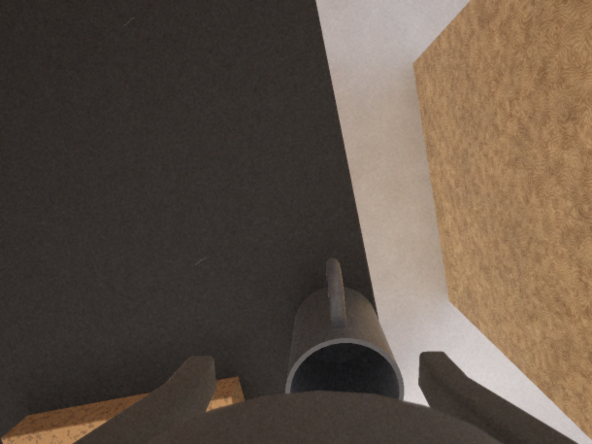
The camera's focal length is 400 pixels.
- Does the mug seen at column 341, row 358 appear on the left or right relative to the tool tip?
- right
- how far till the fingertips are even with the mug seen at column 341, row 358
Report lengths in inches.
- approximately 7.9 in
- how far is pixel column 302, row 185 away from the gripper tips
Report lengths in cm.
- approximately 21.1 cm
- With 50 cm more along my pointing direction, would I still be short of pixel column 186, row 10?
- no
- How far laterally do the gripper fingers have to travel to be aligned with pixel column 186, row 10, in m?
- left: 0.095 m
